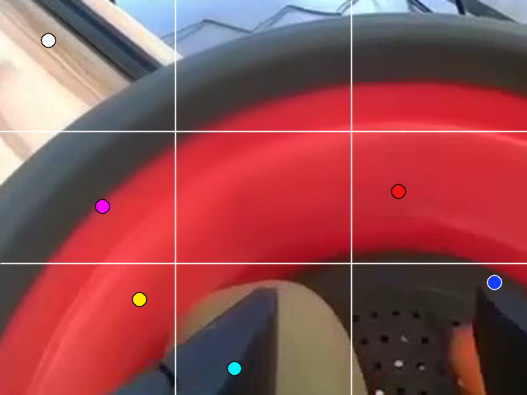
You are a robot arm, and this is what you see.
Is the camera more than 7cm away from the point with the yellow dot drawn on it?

yes

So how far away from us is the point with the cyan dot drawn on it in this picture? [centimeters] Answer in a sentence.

It's 7.3cm away.

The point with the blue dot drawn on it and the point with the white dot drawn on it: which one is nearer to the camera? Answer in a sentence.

The point with the blue dot drawn on it sits closer.

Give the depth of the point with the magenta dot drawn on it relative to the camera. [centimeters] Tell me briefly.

Around 13.9cm.

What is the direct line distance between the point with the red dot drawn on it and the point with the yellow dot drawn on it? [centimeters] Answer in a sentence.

That's roughly 7.8cm.

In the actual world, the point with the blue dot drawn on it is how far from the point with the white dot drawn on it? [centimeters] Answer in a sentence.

I get 42.6cm.

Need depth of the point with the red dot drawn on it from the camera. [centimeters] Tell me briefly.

Depth: 17.0cm.

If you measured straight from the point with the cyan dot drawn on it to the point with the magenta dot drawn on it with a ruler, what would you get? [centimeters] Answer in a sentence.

It's about 7.6cm.

